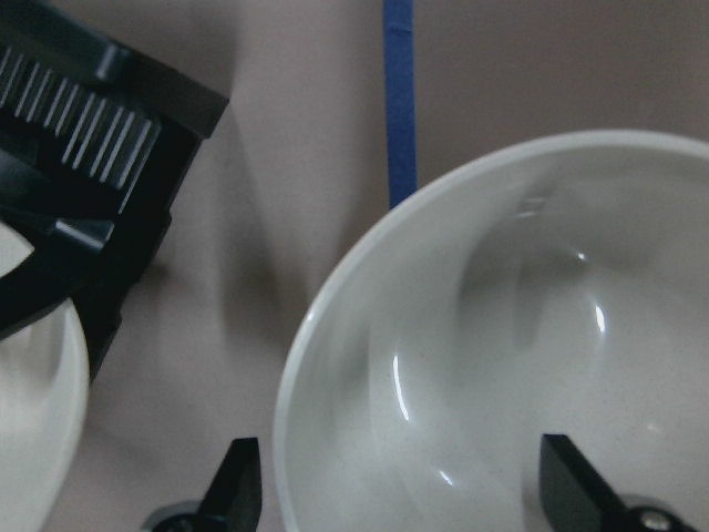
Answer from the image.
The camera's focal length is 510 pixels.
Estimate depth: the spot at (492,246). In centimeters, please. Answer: 18.6 centimeters.
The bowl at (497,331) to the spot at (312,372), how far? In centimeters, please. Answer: 8.6 centimeters.
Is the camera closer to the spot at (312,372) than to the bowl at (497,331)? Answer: Yes.
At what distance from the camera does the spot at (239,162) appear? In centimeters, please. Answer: 17.9 centimeters.
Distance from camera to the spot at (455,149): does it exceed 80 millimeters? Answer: Yes.
